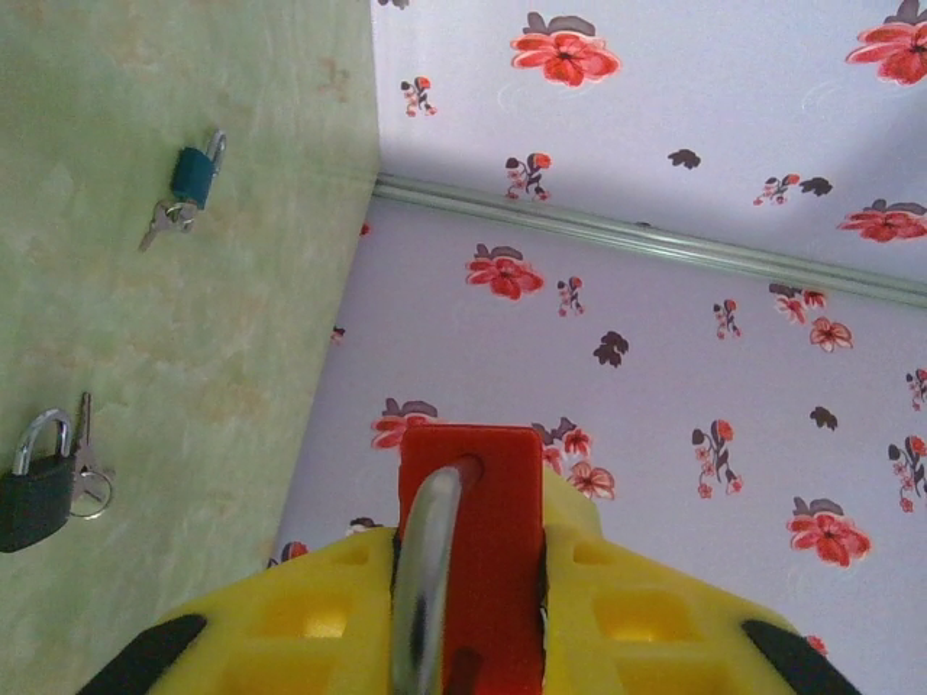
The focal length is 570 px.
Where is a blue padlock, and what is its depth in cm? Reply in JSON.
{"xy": [197, 167], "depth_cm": 29.0}
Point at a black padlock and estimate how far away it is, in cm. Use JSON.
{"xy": [36, 488], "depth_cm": 21.3}
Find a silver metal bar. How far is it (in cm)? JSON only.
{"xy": [423, 568], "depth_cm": 6.4}
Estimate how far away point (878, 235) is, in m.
0.800
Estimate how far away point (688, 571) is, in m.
0.742
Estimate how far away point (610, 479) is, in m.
0.772
